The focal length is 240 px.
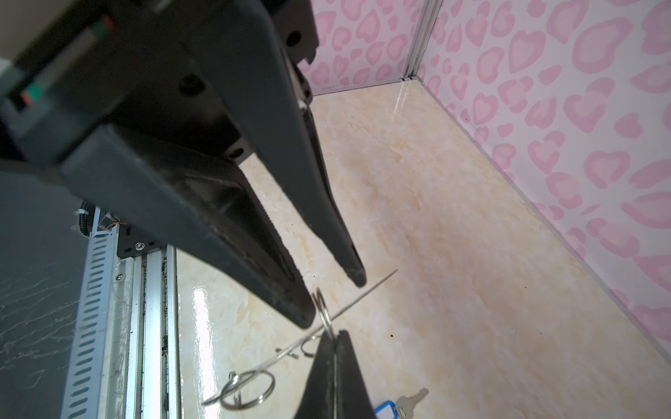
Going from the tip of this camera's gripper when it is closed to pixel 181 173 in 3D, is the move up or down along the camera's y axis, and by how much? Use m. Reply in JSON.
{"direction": "up", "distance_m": 0.061}

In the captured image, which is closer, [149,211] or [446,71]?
[149,211]

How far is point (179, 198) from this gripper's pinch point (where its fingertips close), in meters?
0.074

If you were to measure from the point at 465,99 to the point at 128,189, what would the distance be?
2.510 ft

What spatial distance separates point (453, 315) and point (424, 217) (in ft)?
0.580

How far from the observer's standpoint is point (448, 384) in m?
0.337

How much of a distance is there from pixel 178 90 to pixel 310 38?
60 millimetres

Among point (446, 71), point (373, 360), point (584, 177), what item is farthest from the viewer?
point (446, 71)

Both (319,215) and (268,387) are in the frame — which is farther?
(268,387)

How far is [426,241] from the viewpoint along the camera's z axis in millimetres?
452

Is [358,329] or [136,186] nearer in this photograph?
[136,186]

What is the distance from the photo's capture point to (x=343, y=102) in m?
0.655

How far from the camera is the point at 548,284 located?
42.7 centimetres

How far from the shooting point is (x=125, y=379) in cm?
31.1

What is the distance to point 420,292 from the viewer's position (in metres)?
0.401

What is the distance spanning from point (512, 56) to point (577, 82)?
0.464ft

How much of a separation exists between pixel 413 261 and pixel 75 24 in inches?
17.60

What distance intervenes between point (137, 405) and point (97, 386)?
0.059 metres

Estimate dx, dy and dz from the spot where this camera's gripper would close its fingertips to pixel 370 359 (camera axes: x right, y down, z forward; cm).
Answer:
(5.6, 15.6, 25.2)

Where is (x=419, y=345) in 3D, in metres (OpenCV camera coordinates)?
(0.132, 0.195, 0.360)

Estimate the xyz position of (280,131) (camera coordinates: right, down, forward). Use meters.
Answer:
(-0.014, -0.020, 0.063)

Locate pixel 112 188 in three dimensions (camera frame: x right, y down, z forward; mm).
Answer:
(-58, -5, 61)

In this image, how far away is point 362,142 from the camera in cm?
58.0

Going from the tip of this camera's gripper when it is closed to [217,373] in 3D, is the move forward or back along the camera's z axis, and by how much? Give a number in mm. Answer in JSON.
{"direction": "forward", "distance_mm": 229}

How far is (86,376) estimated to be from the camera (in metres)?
0.309

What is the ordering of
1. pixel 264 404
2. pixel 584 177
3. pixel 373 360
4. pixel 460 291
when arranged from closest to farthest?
pixel 264 404
pixel 373 360
pixel 460 291
pixel 584 177

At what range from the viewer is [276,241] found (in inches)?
3.99
